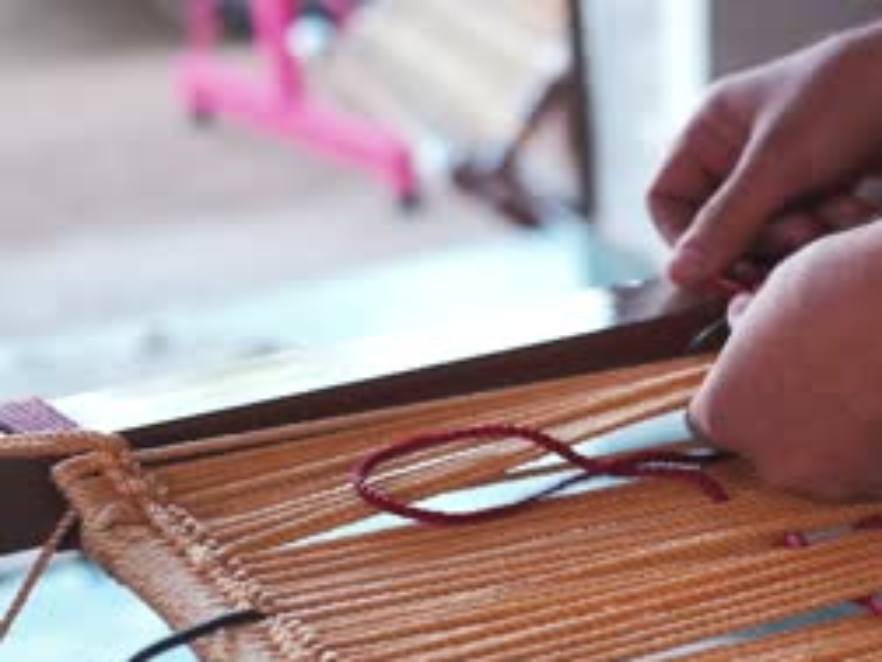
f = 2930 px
**Estimate, in the real 3D scene, the distance from point column 687, row 579 to the maroon thread located at column 544, row 443.
a) 11 cm b) 18 cm c) 4 cm d) 6 cm**
a) 11 cm

**What's the z-distance of point column 687, row 579 from the camera?
a) 226 cm b) 332 cm c) 104 cm d) 153 cm**
c) 104 cm

**What is the direct line distance between point column 78, row 562 and point column 733, row 639?
a) 15 cm b) 25 cm**
b) 25 cm

**Give me the depth of the maroon thread located at column 544, row 443.
a) 56 cm b) 112 cm**
b) 112 cm

**Let me know the depth of point column 78, row 562.
a) 109 cm b) 72 cm**
a) 109 cm

